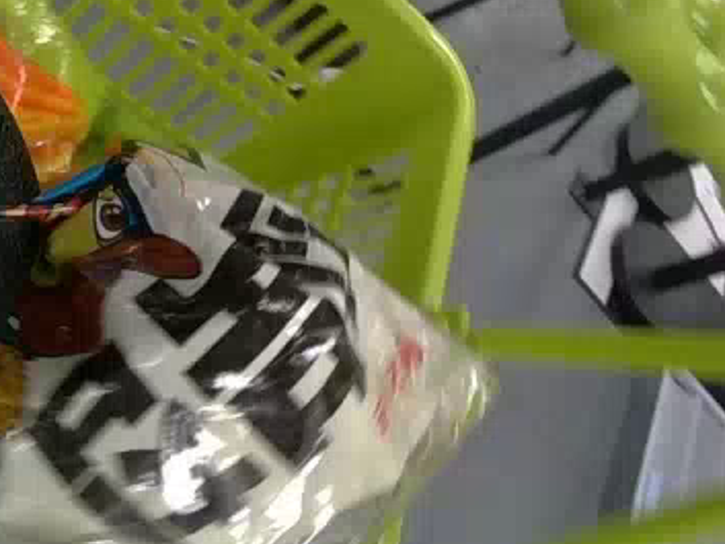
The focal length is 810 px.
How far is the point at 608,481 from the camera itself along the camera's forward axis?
183.9cm

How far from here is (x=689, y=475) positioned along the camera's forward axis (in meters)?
1.840

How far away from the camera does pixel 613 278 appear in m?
2.021

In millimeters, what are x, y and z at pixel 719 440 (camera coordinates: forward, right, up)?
(1953, 822, -387)

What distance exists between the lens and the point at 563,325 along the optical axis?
1.866 metres

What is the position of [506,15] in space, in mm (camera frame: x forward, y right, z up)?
(2012, 359, 647)

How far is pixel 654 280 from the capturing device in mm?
2077

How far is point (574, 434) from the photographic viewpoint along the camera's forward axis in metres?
1.824

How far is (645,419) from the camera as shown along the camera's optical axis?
1874 mm

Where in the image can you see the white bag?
[263,378]

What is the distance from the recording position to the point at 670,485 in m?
1.790
